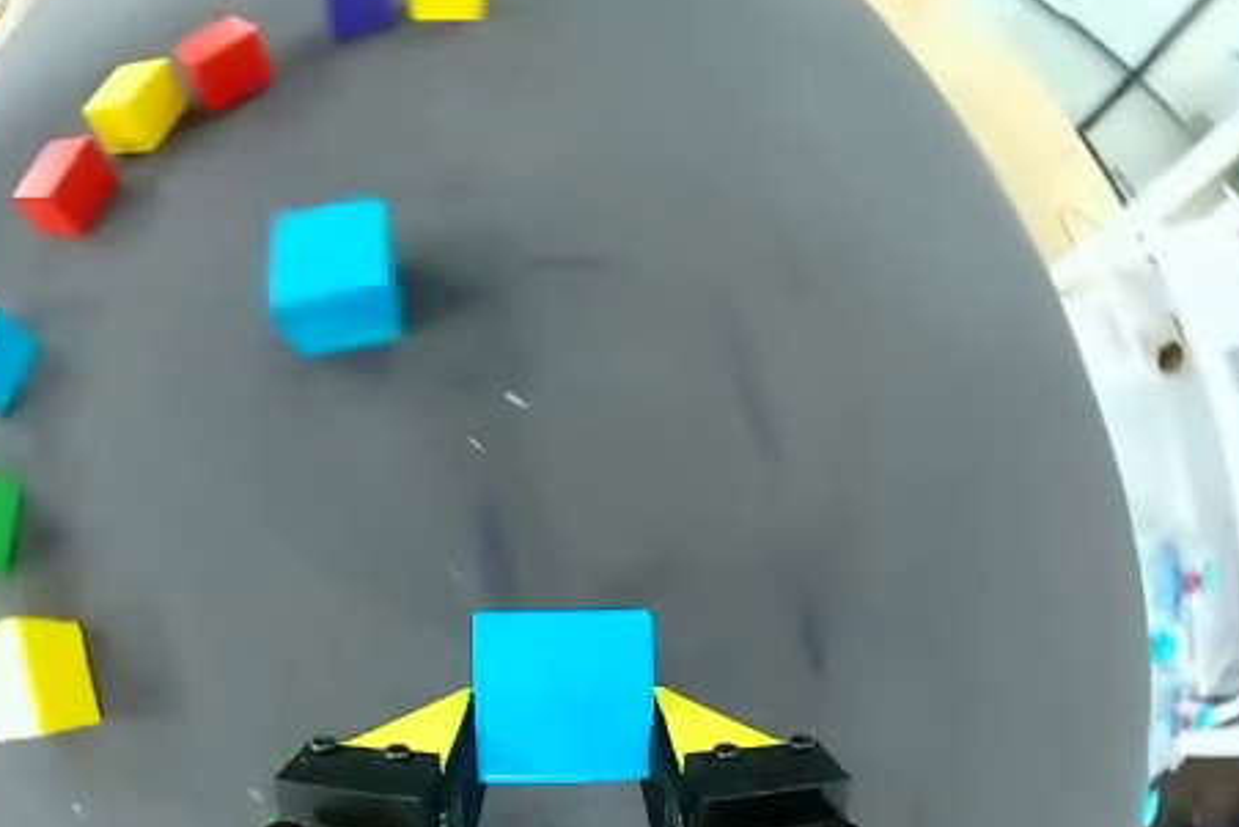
**Question:** If paint floods the photo upward from the bottom, does the red cube @ [226, 64] stay clear of it longer than the blue cube @ [561, 677]?
**Answer:** yes

**Question:** Is the blue cube @ [561, 677]'s center x pixel coordinate less than the red cube @ [226, 64]'s?
**Answer:** no

**Question:** Cutting a taut straight cable from the camera to each object, which object, the red cube @ [226, 64] or the blue cube @ [561, 677], gets the shorter cable?
**Answer:** the blue cube

**Question:** Which statement about distance from the camera is true: the blue cube @ [561, 677] is nearer or the red cube @ [226, 64] is nearer?
**Answer:** the blue cube is nearer

